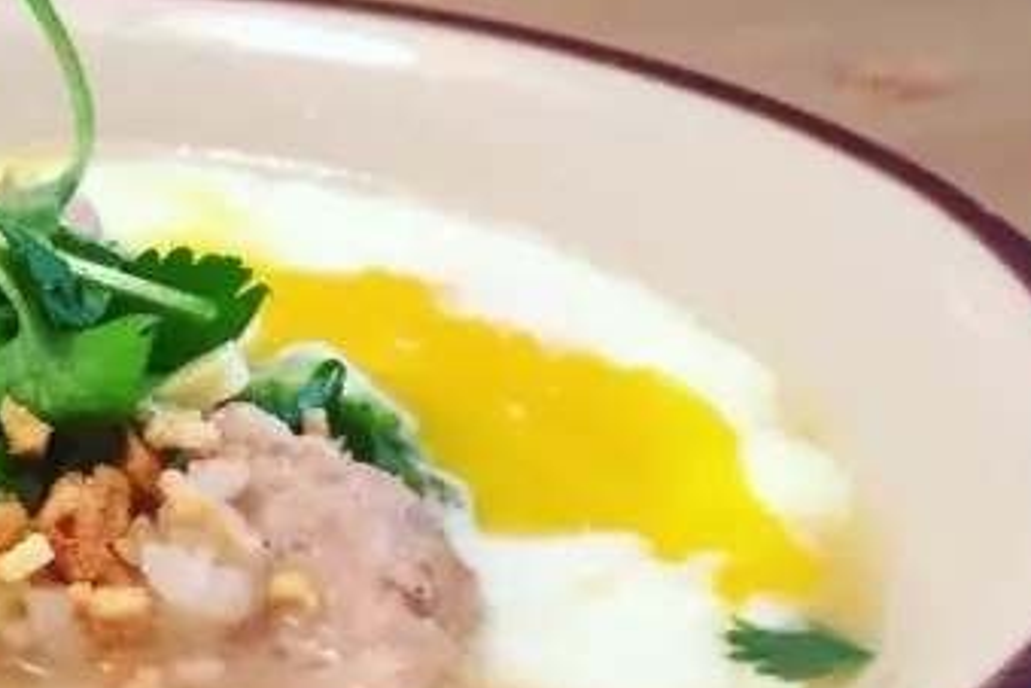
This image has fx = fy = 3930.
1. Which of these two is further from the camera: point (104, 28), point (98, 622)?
Point (104, 28)
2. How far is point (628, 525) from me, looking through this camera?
310 mm
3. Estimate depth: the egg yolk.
322 mm
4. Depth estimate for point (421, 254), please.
347 mm
